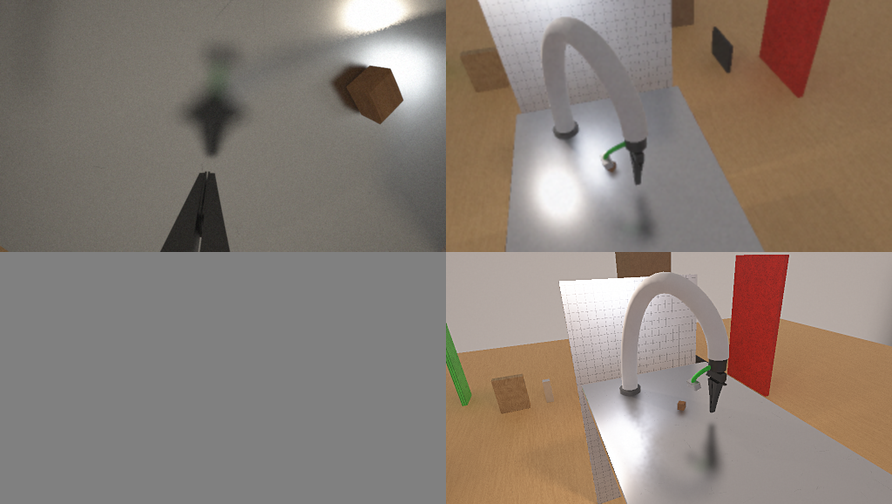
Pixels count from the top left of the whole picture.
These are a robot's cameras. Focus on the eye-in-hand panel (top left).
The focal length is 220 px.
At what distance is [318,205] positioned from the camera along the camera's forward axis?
165 mm

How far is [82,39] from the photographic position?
0.400ft

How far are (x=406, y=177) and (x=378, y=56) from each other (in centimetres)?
12.9

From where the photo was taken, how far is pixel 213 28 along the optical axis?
0.402 ft

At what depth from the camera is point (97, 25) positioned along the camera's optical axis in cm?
11.9

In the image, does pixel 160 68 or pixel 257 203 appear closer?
pixel 160 68

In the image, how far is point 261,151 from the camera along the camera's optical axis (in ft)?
0.485

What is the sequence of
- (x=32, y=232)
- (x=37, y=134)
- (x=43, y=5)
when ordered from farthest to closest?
1. (x=32, y=232)
2. (x=37, y=134)
3. (x=43, y=5)

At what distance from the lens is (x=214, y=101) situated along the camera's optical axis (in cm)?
13.7

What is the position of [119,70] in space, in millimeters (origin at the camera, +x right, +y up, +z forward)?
(-68, 37, 130)

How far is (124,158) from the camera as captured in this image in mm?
149

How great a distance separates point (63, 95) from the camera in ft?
0.439

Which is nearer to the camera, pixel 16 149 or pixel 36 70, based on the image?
pixel 36 70

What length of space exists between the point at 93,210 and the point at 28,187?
9.2cm

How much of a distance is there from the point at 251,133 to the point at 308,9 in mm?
91

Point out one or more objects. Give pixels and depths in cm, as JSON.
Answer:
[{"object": "cube", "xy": [375, 93], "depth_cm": 10.8}]

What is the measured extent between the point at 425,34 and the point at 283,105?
15.3cm

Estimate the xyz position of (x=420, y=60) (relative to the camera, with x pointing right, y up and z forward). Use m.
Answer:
(0.170, 0.056, 0.125)
